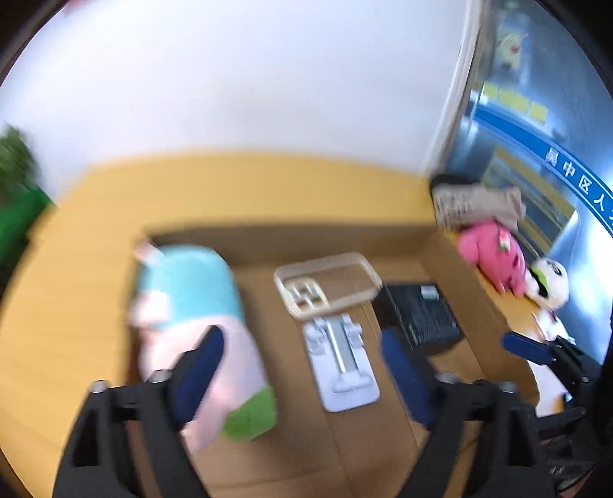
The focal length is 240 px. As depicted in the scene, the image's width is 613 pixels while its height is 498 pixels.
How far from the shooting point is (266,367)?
22.8 centimetres

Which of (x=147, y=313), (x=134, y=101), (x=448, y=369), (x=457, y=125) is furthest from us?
(x=457, y=125)

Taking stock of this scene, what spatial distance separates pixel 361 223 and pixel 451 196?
43.9 cm

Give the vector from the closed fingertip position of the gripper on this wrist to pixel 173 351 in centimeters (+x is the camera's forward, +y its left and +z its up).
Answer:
(0.5, 8.8, -2.5)

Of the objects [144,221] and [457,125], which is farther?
[457,125]

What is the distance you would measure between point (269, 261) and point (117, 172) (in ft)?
2.003

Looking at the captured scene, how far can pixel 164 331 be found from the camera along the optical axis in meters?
0.145

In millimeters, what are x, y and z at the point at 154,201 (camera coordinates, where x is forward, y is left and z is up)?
(421, 318, 134)

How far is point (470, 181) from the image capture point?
616 mm

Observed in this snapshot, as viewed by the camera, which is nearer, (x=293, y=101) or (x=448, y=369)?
(x=448, y=369)

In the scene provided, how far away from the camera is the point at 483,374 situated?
9.76 inches

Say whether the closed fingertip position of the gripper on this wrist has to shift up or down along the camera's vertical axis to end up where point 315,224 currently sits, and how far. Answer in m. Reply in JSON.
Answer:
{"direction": "up", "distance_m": 0.086}

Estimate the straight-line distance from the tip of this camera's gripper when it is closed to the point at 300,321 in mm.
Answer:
151

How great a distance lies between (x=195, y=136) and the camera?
59.4 cm

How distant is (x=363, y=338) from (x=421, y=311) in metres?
0.080

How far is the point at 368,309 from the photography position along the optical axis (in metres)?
0.308

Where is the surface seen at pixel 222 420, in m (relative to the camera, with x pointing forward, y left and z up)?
(0.125, 0.054, -0.104)

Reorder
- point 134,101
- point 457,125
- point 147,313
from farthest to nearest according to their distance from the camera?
point 457,125
point 134,101
point 147,313

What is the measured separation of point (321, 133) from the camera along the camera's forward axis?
2.256 ft

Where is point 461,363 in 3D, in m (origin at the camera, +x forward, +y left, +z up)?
(0.262, -0.229, -0.143)

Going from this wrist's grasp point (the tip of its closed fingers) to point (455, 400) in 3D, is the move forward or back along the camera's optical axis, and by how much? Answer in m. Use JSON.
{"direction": "back", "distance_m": 0.075}

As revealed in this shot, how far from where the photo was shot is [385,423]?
0.651ft

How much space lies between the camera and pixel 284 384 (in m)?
0.219

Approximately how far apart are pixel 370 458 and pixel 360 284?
237 millimetres

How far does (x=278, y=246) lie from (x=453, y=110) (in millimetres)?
958

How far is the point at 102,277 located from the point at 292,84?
2.228ft

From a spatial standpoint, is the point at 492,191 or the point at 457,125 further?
the point at 457,125
